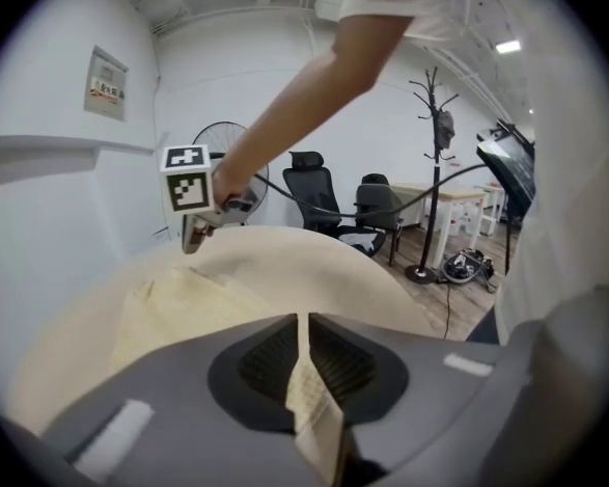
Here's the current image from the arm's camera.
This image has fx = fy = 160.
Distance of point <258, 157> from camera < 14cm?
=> No.
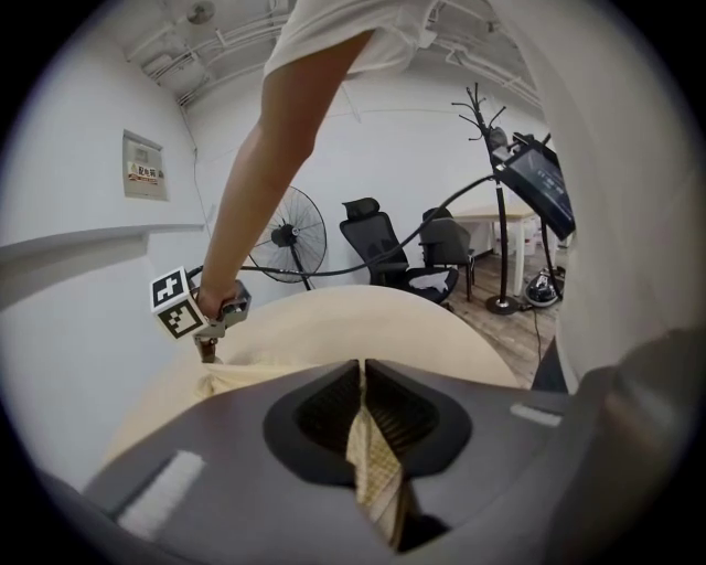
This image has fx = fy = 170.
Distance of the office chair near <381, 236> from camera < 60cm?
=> No.
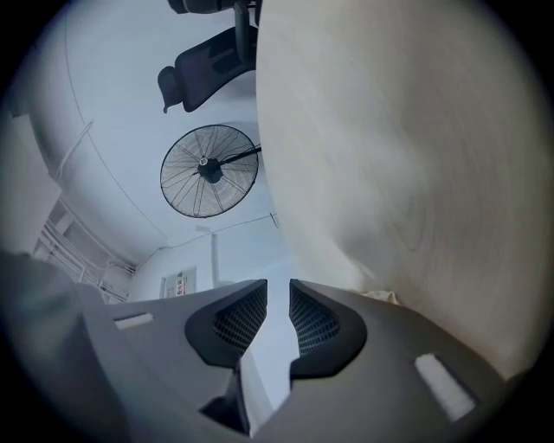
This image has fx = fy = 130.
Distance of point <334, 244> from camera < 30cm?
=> Yes.
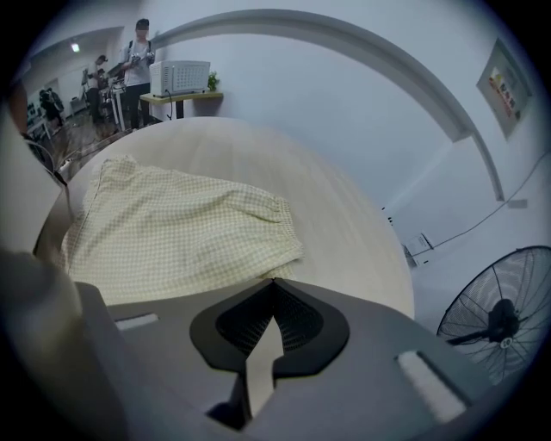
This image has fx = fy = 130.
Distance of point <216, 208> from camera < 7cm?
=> No.
